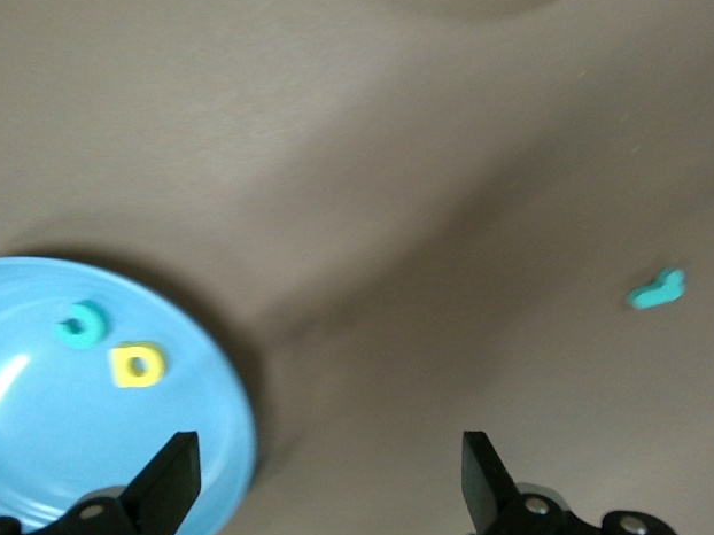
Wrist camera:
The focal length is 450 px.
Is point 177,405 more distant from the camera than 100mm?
Yes.

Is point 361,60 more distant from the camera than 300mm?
No.

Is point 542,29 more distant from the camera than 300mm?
No.

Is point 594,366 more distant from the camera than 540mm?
No.

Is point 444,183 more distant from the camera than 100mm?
Yes.

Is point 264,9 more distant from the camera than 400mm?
No.

